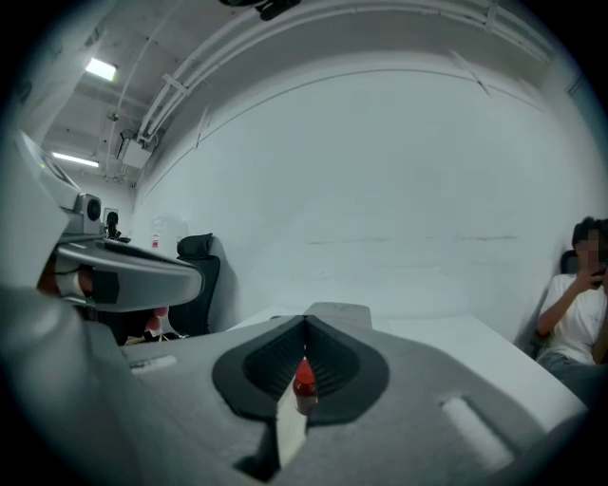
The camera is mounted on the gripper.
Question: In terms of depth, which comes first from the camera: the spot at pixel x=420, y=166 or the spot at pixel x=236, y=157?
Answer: The spot at pixel x=420, y=166.

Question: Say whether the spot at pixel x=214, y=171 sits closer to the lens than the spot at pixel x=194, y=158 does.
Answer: Yes.

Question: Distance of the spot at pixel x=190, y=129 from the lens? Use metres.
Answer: 1.273 m.

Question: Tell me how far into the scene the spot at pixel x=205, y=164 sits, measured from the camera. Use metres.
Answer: 0.960 m.

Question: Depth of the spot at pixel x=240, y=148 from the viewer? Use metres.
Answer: 0.806 m.

